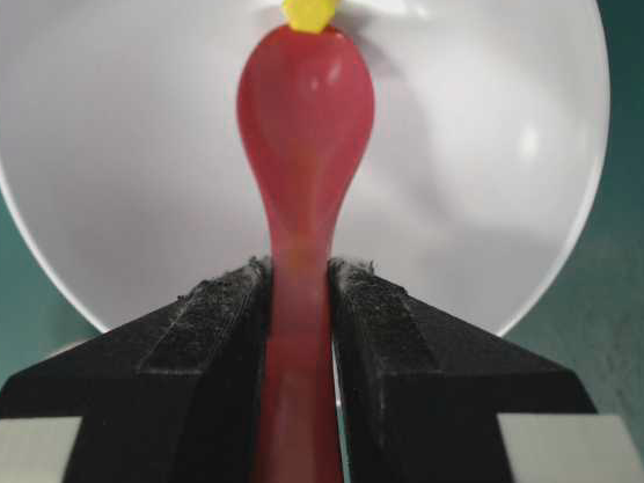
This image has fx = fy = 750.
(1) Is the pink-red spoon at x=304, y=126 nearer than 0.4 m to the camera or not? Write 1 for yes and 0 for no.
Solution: 1
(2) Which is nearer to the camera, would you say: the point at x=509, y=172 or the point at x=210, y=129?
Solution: point at x=509, y=172
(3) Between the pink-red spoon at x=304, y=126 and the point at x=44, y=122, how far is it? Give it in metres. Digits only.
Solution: 0.09
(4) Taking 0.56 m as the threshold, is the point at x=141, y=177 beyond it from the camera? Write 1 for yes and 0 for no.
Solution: 0
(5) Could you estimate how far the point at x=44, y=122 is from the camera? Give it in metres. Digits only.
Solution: 0.22
